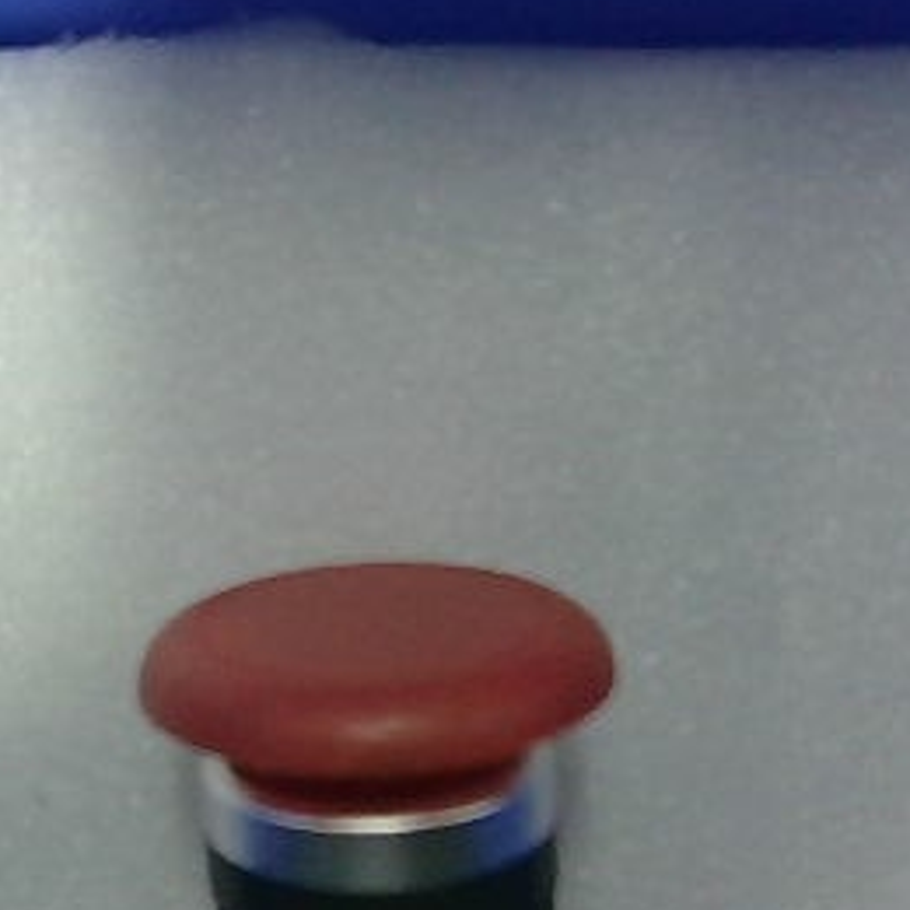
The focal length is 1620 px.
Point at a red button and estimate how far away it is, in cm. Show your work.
Position in the image: (348, 684)
Endpoints: (141, 686), (610, 686)
Span in the image = 610 - 141 = 469 px
Real span ≈ 3.7 cm
Depth = focal length * real span / span in the image = 1620 * 3.7 / 469 = 12.8 cm
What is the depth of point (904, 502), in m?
0.152
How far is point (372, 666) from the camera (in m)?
0.124
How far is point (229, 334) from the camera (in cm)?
14.9
